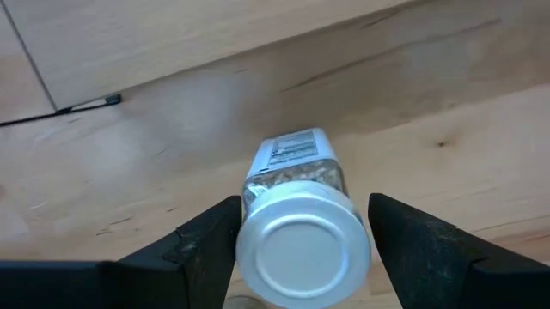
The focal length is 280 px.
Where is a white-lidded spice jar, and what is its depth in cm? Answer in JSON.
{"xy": [304, 247], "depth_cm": 9.0}
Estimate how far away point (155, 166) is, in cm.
20.2
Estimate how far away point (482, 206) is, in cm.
19.2
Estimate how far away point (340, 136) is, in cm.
18.5
